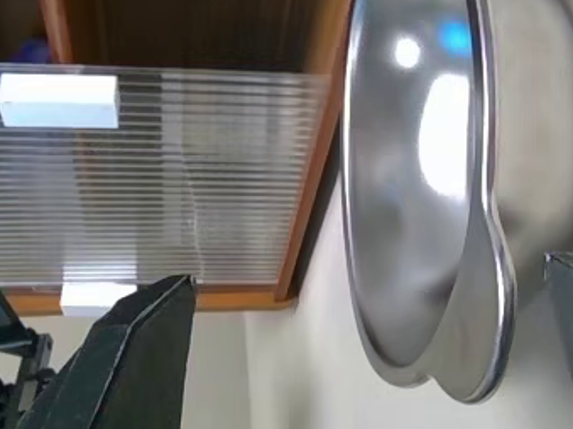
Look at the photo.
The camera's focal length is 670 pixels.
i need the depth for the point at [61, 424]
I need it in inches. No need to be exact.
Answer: 3
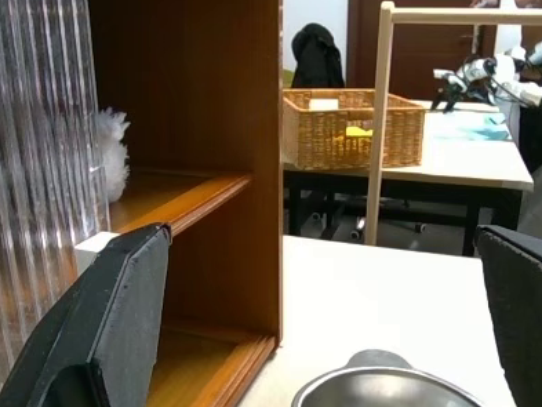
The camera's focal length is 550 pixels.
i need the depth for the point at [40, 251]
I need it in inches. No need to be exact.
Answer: 9
